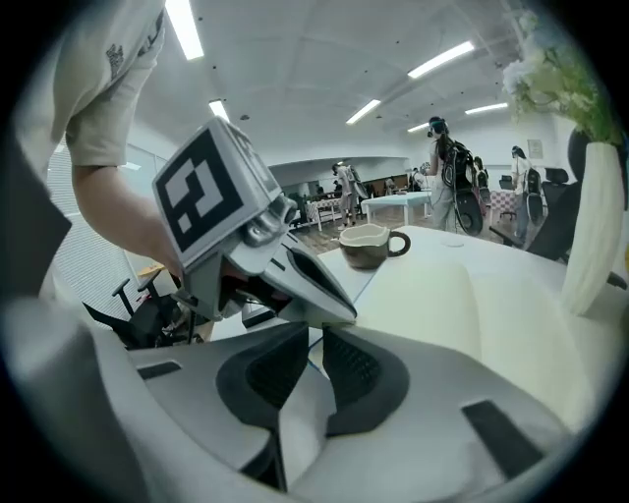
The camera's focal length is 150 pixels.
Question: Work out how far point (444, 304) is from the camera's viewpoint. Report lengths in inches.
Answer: Its depth is about 5.8 inches.

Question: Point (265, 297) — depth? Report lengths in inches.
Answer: Roughly 4.7 inches.

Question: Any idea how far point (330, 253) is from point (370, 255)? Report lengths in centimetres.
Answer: approx 15.1 centimetres

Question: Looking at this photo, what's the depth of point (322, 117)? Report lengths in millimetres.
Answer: I'd say 3652 millimetres.

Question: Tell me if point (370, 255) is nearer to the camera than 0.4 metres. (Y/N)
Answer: Y.

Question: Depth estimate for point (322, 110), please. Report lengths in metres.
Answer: Depth: 3.540 metres.

